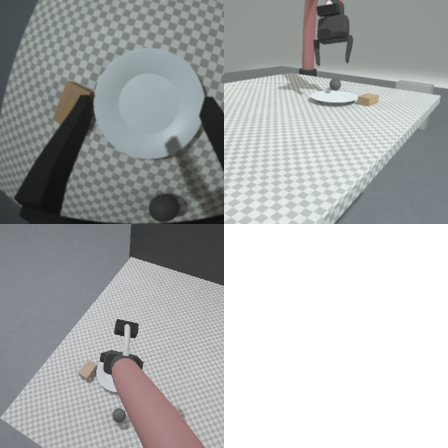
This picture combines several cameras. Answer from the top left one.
Operator: Identify whichever of the ball near 164,208 and the surface at 134,171 lies farther from the camera.
Robot: The surface at 134,171.
Operator: Estimate how far from the lens the surface at 155,123 is. Use metres.
Robot: 0.234m.
Operator: The plate near 148,103 is how far from the ball near 164,208? Use metres.
Robot: 0.142m.
Operator: What depth would a depth sensor at the camera report for the block near 70,99? Use metres.
Robot: 0.244m.
Operator: The surface at 129,60: less than 0.42m from camera? True or false?
Robot: True.
Operator: How far does the plate near 148,103 lie from the point of view of this shot? Use metres.
Robot: 0.235m.
